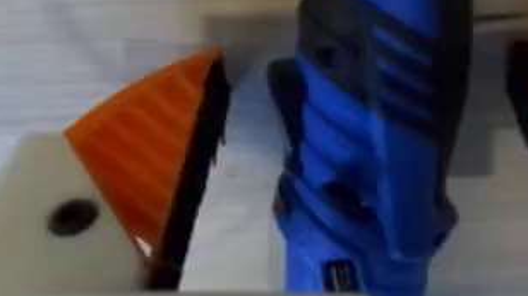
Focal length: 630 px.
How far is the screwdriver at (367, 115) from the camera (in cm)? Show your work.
Real size ~ 5.5 cm
Edge pixels: (280, 110), (458, 122)
Size in the image = sqrt((458 - 280)**2 + (122 - 110)**2) = 178 px
Distance = focal length * real size / size in the image = 630 * 5.5 / 178 = 19.5 cm
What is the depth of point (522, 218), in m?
0.226
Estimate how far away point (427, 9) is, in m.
0.175
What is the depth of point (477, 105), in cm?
20.5
